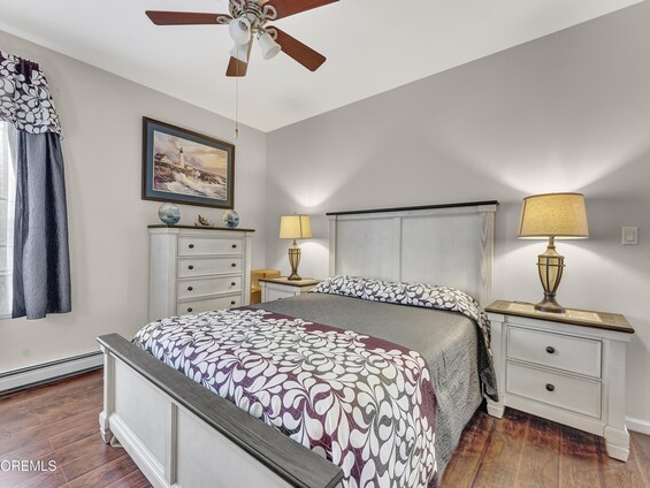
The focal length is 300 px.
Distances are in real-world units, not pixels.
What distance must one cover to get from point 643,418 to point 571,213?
133 cm

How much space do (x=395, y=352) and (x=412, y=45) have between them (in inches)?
87.2

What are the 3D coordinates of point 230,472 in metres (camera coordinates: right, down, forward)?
(-0.30, 0.72, 0.93)

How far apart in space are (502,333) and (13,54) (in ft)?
12.7

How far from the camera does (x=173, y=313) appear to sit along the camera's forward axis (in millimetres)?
2608

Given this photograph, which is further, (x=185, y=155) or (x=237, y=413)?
(x=185, y=155)

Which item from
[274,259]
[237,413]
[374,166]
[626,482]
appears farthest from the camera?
[274,259]

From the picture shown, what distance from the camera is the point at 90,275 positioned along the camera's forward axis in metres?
2.48

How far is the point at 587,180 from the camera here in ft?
6.82

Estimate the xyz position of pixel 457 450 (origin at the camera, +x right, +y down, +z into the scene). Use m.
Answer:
(0.71, 1.11, 1.66)

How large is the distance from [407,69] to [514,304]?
6.75 feet

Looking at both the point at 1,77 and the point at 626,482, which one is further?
the point at 1,77

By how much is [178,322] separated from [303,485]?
1165 mm

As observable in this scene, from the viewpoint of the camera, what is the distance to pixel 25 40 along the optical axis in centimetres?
212

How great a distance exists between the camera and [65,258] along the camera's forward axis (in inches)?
87.8

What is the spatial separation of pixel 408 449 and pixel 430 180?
219cm

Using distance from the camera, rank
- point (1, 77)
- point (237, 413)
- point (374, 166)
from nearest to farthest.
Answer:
point (237, 413) < point (1, 77) < point (374, 166)

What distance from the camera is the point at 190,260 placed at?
2.74 metres

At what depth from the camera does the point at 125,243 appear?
2.70 meters

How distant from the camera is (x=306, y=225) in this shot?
10.8 ft

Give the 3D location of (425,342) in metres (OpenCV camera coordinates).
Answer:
(0.48, 0.48, 1.49)

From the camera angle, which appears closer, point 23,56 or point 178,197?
point 23,56

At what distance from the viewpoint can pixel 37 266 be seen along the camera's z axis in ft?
6.81
